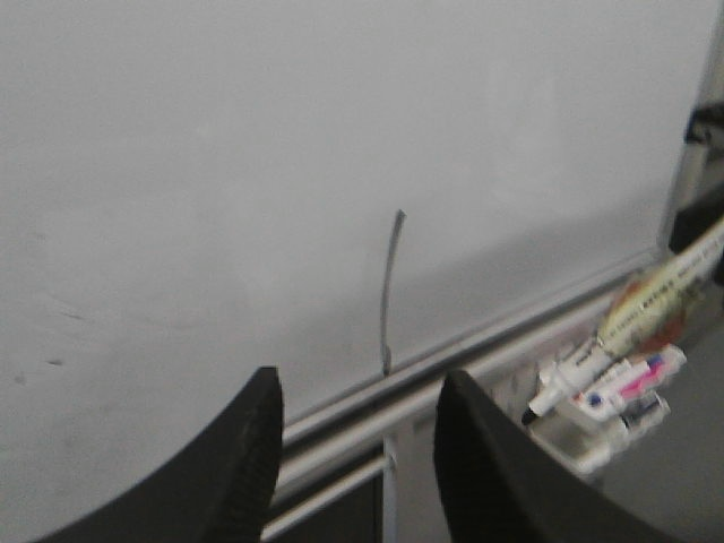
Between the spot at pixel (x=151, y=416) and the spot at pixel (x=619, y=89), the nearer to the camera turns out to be the spot at pixel (x=151, y=416).
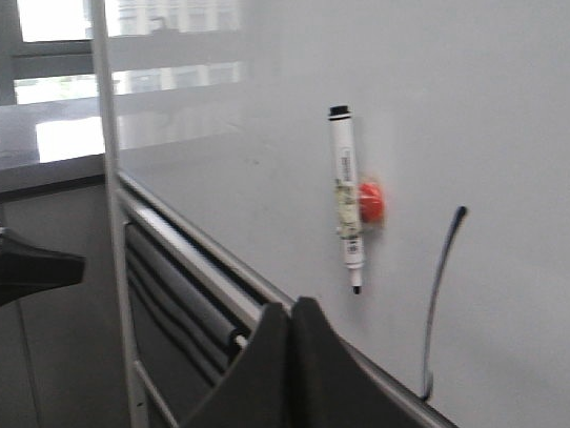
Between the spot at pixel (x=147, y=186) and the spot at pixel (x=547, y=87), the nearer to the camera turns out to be the spot at pixel (x=547, y=87).
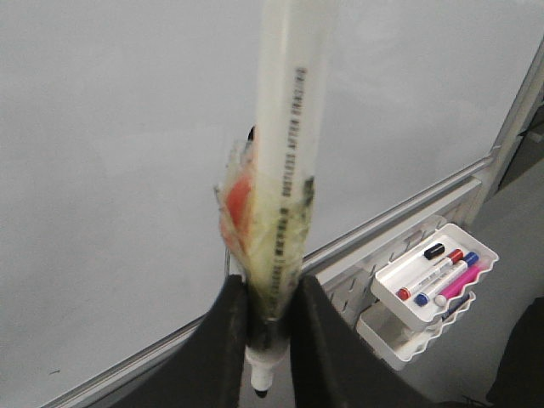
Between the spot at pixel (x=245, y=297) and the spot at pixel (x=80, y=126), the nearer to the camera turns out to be the spot at pixel (x=245, y=297).
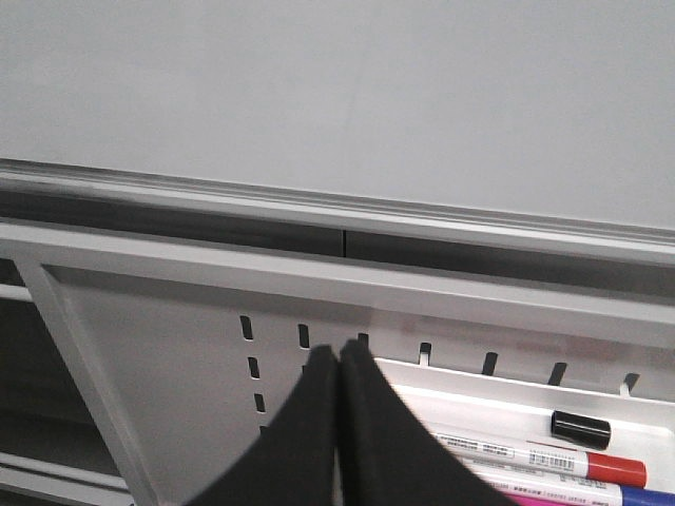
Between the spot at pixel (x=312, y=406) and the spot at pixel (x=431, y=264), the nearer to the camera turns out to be the spot at pixel (x=312, y=406).
